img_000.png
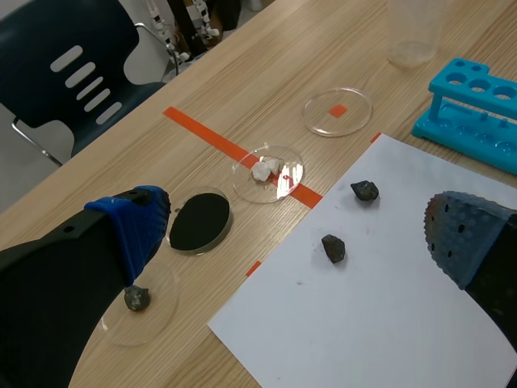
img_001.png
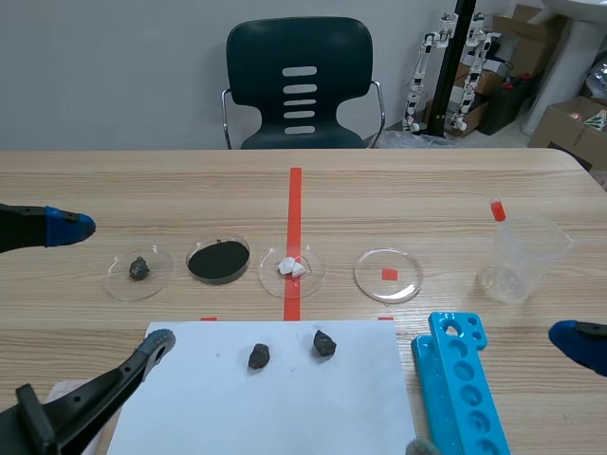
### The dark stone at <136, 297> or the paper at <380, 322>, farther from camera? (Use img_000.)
The farther one is the dark stone.

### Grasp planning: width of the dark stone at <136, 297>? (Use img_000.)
About 26 mm across.

